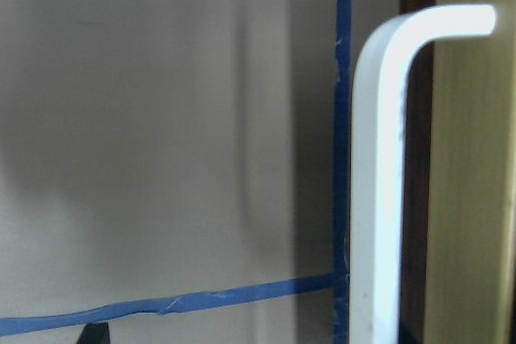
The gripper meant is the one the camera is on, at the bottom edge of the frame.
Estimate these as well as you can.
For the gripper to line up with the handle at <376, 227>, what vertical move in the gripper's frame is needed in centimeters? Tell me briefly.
Shift 4.4 centimeters up to line up.
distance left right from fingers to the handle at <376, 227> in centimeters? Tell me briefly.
Around 3.6 centimeters right.
